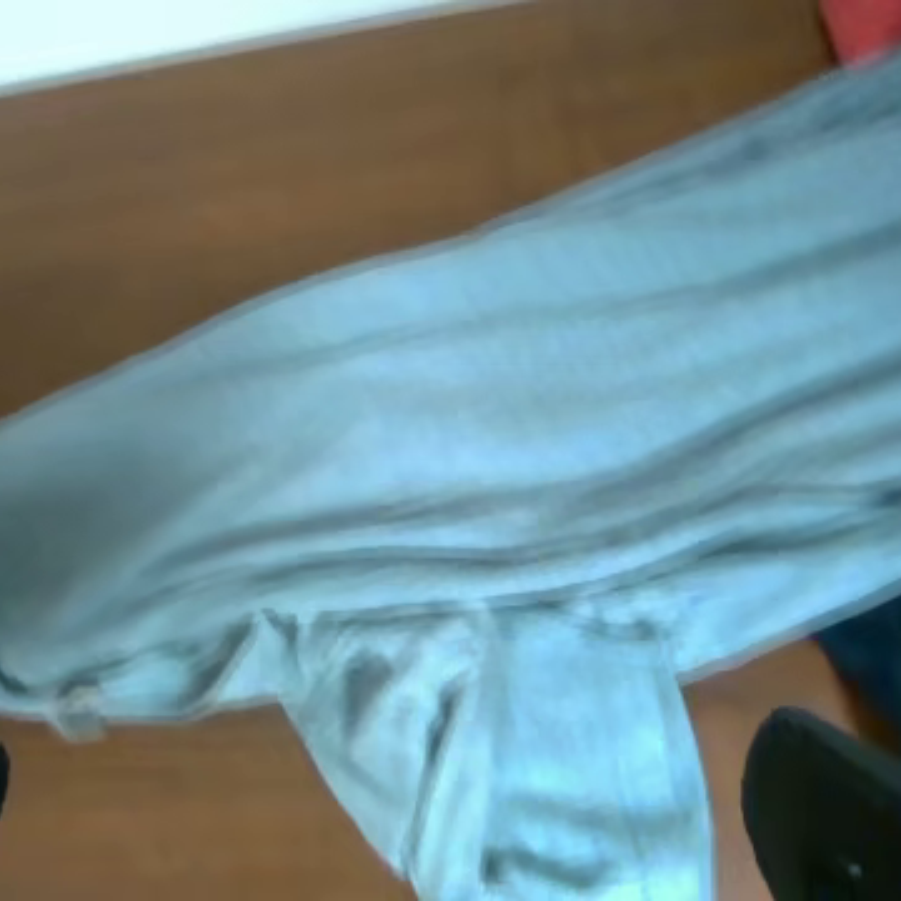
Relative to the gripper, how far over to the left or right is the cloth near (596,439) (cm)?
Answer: right 10.1 centimeters
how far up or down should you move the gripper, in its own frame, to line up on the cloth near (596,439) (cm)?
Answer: down 7.8 centimeters
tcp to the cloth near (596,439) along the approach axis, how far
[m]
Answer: 0.266 meters
